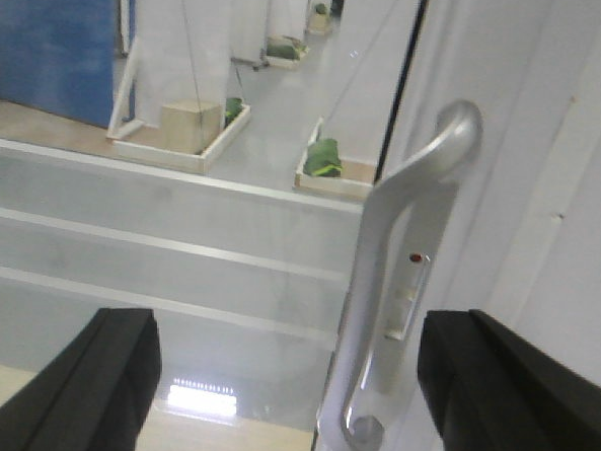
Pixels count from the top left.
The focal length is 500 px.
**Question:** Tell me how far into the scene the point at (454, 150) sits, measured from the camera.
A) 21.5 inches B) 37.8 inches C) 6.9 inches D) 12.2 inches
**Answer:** D

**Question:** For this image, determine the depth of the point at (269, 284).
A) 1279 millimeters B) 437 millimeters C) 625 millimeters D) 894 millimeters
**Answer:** B

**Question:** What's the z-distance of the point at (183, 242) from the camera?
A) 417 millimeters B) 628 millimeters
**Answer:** A

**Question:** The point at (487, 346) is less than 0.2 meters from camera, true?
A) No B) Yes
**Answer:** B

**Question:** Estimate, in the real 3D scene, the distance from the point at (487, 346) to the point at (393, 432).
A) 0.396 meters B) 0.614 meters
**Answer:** A

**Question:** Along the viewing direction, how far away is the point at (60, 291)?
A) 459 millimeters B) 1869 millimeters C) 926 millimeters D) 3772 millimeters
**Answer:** A

